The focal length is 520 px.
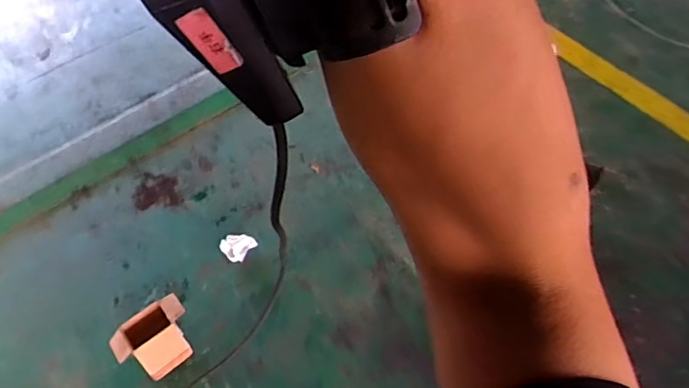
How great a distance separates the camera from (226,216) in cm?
177.5

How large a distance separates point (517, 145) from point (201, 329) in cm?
153.3

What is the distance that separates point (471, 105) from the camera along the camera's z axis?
0.171m

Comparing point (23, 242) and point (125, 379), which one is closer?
point (125, 379)

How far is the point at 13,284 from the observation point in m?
1.643

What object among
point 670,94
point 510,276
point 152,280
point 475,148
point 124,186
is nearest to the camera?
point 475,148

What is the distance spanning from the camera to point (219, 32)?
0.173 meters

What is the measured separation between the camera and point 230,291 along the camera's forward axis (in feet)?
5.459

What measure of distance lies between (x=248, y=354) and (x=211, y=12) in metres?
1.442

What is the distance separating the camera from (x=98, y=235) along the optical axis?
1.767m

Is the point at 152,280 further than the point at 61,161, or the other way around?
the point at 61,161

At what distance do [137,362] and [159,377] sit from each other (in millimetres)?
74

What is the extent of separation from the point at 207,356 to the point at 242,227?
0.430 meters

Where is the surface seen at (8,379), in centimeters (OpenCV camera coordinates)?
(-96.0, 53.1, 148.9)

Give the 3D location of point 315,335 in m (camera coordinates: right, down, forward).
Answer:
(-0.086, 0.415, 1.532)

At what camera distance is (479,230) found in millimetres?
203

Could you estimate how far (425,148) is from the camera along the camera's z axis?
18.3 cm

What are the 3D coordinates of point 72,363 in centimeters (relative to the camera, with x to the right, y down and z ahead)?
(-78.5, 48.7, 150.2)

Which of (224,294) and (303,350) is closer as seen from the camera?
(303,350)

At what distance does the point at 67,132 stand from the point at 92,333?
84.2 cm

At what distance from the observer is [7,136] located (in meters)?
2.031

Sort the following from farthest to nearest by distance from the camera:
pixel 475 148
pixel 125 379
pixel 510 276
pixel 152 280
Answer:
pixel 152 280, pixel 125 379, pixel 510 276, pixel 475 148

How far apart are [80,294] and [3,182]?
0.558 meters
